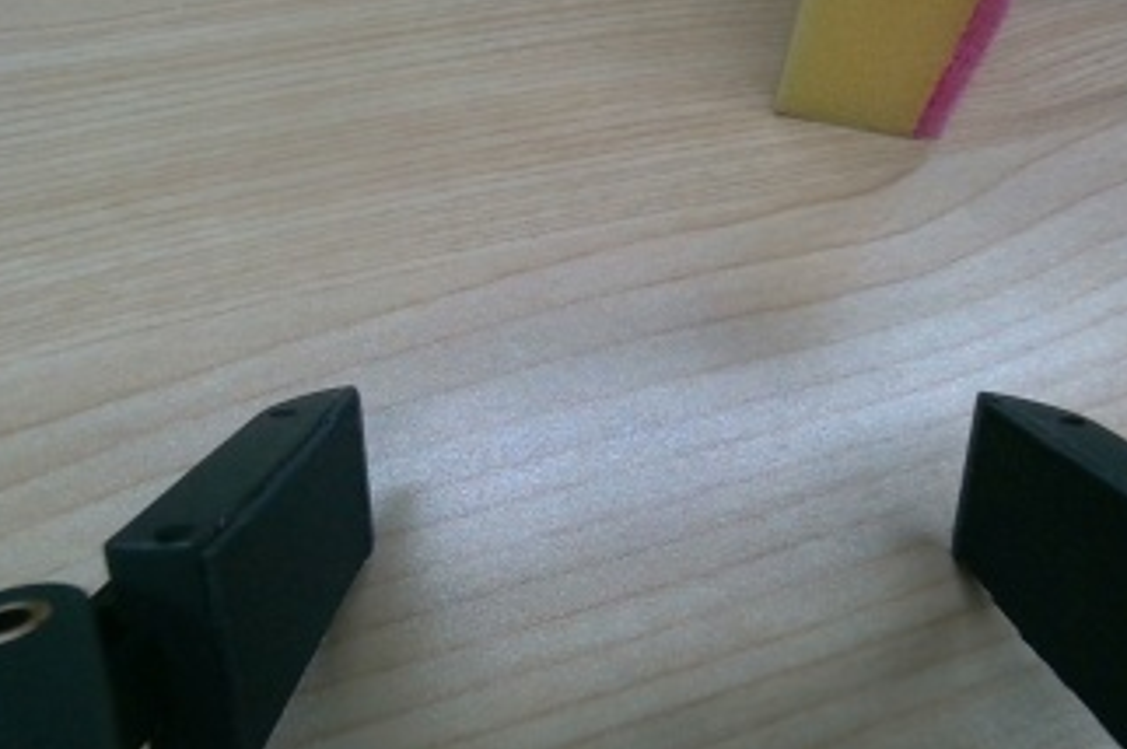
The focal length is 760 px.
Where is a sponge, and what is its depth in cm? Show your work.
Position in the image: (897, 40)
Opposite edges: (789, 52), (985, 52)
Apparent size = 985 − 789 = 196 px
Actual size ≈ 3.1 cm
Distance from the camera = focal length × actual size ÷ apparent size = 760 × 3.1 ÷ 196 = 12.0 cm
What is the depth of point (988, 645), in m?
0.098
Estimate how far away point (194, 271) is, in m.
0.124
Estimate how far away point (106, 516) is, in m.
0.105
